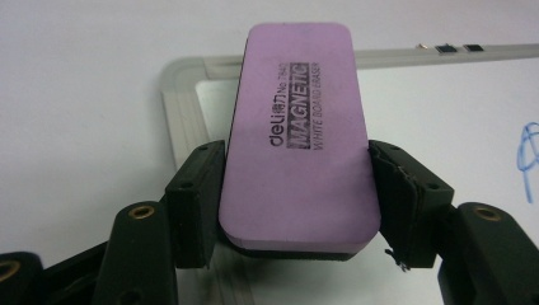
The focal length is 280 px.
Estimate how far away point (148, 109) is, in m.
0.143
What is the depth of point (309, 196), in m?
0.084
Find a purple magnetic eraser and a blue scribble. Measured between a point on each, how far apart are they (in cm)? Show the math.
Purple magnetic eraser: at (300, 200), depth: about 8.3 cm
Blue scribble: at (526, 162), depth: about 17.2 cm
Offset across the image: about 15.3 cm
Depth offset = 17.2 - 8.3 = 8.9 cm
Distance = sqrt(offset across the image^2 + depth offset^2) = sqrt(15.3^2 + 8.9^2) = 17.7 cm
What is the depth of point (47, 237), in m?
0.104
